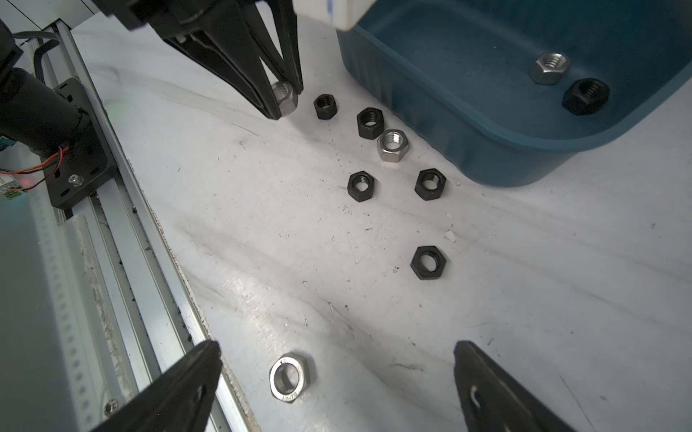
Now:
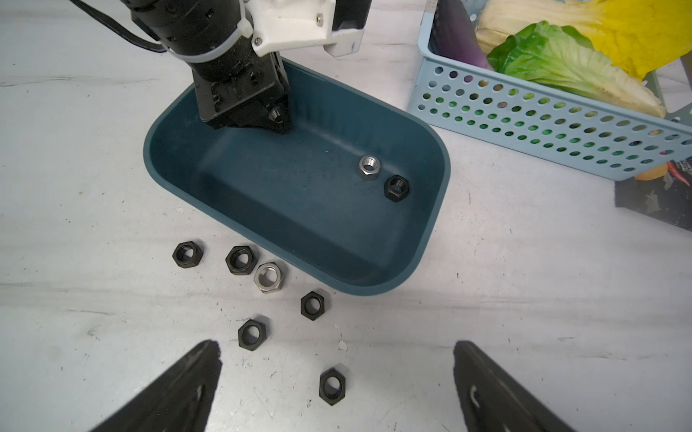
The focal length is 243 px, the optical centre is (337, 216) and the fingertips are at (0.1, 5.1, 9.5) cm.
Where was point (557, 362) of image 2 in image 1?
out of view
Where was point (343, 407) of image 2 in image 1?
[432, 291]
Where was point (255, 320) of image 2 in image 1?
[367, 173]
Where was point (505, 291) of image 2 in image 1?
out of view
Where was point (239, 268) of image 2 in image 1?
[367, 126]
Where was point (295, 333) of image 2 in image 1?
[401, 205]
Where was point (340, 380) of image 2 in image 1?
[438, 262]
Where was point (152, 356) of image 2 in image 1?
[275, 174]
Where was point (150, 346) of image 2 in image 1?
[276, 167]
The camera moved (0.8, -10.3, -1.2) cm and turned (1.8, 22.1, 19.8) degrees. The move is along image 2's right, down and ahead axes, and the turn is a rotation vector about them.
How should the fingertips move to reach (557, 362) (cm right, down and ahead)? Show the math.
In image 1: out of view, so can't triangulate
Depth ≈ 21.6 cm
Right of the camera ≈ 19.7 cm
Down from the camera ≈ 12.2 cm
Offset = (right, down, depth) - fingertips = (19.7, 12.2, 21.6) - (0.1, 5.1, 9.5) = (19.6, 7.1, 12.1) cm
Between the fingers? no
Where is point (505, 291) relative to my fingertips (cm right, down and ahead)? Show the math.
In image 1: out of view, so can't triangulate
Depth ≈ 23.7 cm
Right of the camera ≈ 16.4 cm
Down from the camera ≈ 6.8 cm
Offset = (right, down, depth) - fingertips = (16.4, 6.8, 23.7) - (0.1, 5.1, 9.5) = (16.3, 1.7, 14.2) cm
Between the fingers? no
